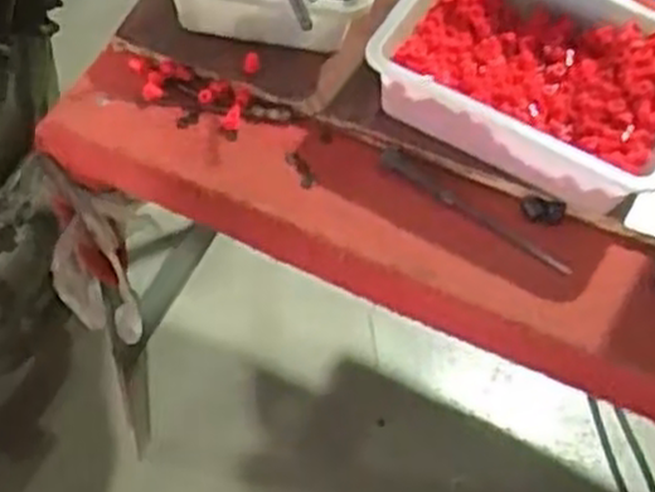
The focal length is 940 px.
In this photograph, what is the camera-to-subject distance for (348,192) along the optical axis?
759 millimetres

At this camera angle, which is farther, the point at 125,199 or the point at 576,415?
the point at 576,415

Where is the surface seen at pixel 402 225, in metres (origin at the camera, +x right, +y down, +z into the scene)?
(0.058, -0.017, 0.757)

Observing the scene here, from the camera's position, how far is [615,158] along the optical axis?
2.406 ft

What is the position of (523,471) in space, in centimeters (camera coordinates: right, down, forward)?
(28.3, 33.0, 143.8)

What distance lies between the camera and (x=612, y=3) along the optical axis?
785 mm

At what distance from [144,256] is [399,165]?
0.919 m

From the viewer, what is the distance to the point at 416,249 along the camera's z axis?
0.723 m

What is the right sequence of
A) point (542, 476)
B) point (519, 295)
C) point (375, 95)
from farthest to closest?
1. point (542, 476)
2. point (375, 95)
3. point (519, 295)

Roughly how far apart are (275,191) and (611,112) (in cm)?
26.7

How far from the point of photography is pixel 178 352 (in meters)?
1.452

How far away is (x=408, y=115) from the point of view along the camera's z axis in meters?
0.750

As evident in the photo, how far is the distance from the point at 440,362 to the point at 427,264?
2.701ft

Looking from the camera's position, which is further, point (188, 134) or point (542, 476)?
point (542, 476)

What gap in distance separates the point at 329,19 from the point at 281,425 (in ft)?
2.729

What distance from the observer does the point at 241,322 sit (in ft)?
4.810

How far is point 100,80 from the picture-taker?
0.772m

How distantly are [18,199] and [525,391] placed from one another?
854mm

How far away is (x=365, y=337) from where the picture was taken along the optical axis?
1.503 meters

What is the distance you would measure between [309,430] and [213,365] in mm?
177

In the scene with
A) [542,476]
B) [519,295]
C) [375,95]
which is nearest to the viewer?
[519,295]

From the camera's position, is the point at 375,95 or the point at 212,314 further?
the point at 212,314

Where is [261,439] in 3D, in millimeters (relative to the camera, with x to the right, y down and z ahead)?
(-102, 295, 1434)
